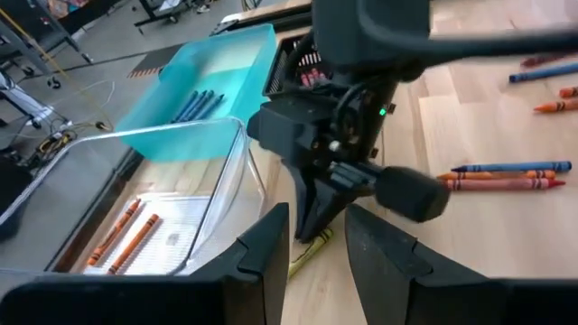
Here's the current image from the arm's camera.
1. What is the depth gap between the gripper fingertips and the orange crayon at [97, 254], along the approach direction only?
186 mm
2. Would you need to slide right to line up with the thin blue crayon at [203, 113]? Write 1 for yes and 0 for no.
0
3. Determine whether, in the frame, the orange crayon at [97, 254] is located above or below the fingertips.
below
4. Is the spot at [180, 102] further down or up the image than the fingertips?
up
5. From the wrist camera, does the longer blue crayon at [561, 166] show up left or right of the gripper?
right
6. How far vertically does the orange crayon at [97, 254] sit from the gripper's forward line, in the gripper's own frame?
159 mm down
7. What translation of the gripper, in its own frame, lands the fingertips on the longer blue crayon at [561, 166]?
223 mm right; 31 mm down; 139 mm forward
